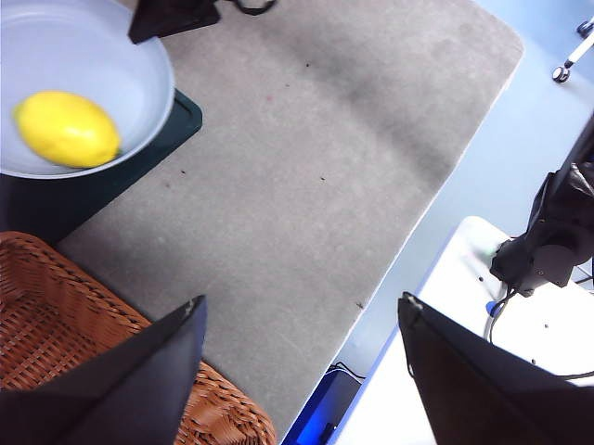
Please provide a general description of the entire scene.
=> The photo looks down on a grey tabletop holding a brown wicker basket and a pale plate with a yellow, lemon-like object on it, the plate resting over a dark item. Dark gripper fingers appear at the bottom edge, and part of another black mechanical device is visible near the top. To the right, beyond the edge of the table, there are a pale floor, a white surface and further black equipment with a cable.
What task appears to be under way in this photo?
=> Possibly moving items between containers.
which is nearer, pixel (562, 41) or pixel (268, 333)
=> pixel (268, 333)
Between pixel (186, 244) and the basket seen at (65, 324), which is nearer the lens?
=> the basket seen at (65, 324)
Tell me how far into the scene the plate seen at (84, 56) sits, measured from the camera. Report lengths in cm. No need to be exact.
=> 41 centimeters
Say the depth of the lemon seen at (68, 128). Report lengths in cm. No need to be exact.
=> 36 centimeters
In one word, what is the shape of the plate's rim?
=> Round
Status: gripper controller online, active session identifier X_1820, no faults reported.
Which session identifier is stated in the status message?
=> The active session identifier is X_1820.
